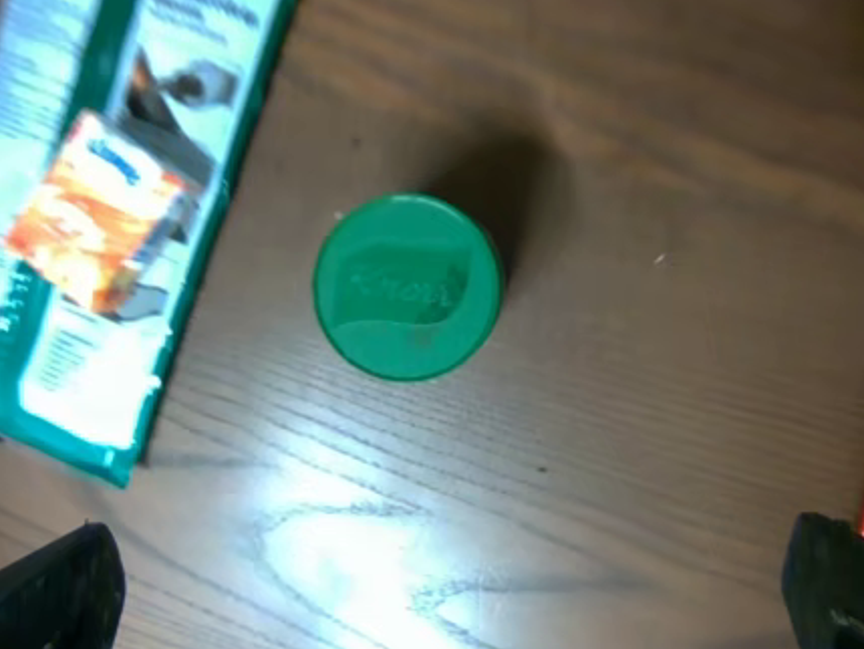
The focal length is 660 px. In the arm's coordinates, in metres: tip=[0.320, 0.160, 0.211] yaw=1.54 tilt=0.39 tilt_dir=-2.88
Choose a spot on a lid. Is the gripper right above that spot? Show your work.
Lid: pixel (409, 267)
Going straight down, the gripper lands at: (497, 389)
Error right in the image ≈ -0.027 m
Error up in the image ≈ 0.052 m
Image right, in the arm's axes = (cos(yaw), sin(yaw)) = (cos(1.54), sin(1.54)) = (0.031, 1.000)
Image up, in the arm's axes = (-sin(yaw), cos(yaw)) = (-1.000, 0.031)
Move = error right · image right + error up · image up = -0.027 · (0.031, 1.000) + 0.052 · (-1.000, 0.031) = (-0.053, -0.025) m
New position = tip + move = (0.320, 0.160) + (-0.053, -0.025) = (0.267, 0.135) m
Distance to move = √((-0.053)² + (-0.025)²) = 0.059 m
Lined up (within 0.02 m)? 0.059 ≥ 0.02, so no
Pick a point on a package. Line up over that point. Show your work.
Package: pixel (127, 57)
Going straight down, the gripper lands at: (497, 389)
Error right in the image ≈ -0.170 m
Error up in the image ≈ 0.152 m
Image right, in the arm's axes = (cos(yaw), sin(yaw)) = (cos(1.54), sin(1.54)) = (0.031, 1.000)
Image up, in the arm's axes = (-sin(yaw), cos(yaw)) = (-1.000, 0.031)
Move = error right · image right + error up · image up = -0.170 · (0.031, 1.000) + 0.152 · (-1.000, 0.031) = (-0.157, -0.165) m
New position = tip + move = (0.320, 0.160) + (-0.157, -0.165) = (0.163, -0.005) m
Distance to move = √((-0.157)² + (-0.165)²) = 0.228 m
Lined up to begin with (within 0.02 m)? 0.228 ≥ 0.02, so no
